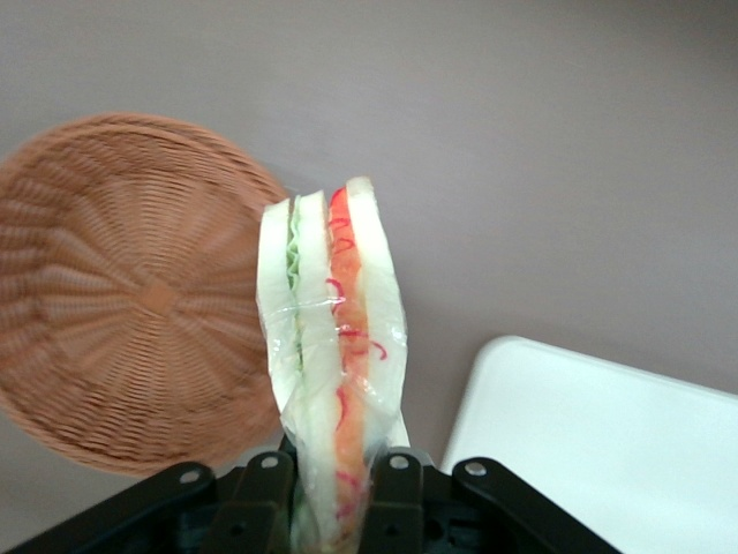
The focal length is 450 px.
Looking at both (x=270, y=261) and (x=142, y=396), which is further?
(x=142, y=396)

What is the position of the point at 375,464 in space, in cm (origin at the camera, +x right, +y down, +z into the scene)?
(0.1, 4.9, 12.2)

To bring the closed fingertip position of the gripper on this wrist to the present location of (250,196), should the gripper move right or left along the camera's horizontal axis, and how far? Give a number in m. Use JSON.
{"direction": "left", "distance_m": 0.086}

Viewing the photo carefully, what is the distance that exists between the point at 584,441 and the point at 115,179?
49.5cm

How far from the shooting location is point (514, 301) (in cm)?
41.8

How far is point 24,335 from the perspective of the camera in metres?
0.385

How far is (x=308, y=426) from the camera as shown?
0.132 metres

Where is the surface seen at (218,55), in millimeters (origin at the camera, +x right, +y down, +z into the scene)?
(-132, -194, 381)

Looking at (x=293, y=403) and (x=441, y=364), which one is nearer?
(x=293, y=403)

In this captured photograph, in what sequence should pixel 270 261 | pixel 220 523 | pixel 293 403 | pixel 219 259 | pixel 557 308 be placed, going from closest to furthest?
pixel 220 523 < pixel 293 403 < pixel 270 261 < pixel 219 259 < pixel 557 308

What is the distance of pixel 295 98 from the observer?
38.7 cm

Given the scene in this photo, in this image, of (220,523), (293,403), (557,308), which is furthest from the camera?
(557,308)

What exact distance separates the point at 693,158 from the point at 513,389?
26.8 centimetres

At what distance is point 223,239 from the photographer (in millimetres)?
387

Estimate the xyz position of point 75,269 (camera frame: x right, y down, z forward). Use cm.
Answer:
(-26.0, -1.2, 38.9)

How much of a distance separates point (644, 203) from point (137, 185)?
452mm

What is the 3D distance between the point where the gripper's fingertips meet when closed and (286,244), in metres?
0.070

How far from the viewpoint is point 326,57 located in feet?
1.259

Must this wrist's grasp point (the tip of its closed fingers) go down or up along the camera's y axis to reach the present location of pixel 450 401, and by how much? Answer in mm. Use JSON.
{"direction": "down", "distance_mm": 61}

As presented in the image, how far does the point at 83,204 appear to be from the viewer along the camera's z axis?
0.380 meters

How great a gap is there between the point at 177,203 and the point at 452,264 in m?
0.249

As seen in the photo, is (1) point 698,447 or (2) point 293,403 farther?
(1) point 698,447

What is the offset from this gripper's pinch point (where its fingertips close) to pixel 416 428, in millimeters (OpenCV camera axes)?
(55, 88, 268)

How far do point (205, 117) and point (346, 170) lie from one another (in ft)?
0.426

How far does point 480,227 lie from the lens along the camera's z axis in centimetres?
40.8

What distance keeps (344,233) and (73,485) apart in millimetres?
437

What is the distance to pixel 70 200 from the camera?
0.377 m
